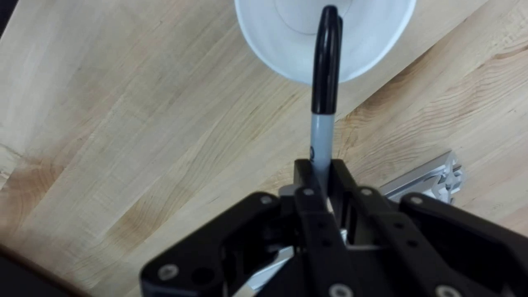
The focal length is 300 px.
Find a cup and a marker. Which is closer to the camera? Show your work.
Cup: pixel (294, 15), depth ≈ 25.1 cm
Marker: pixel (325, 83), depth ≈ 14.7 cm
Compare the depths: 14.7 < 25.1
Answer: marker
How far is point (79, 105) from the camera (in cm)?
30.9
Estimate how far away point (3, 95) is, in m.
0.310
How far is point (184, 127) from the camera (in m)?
0.312
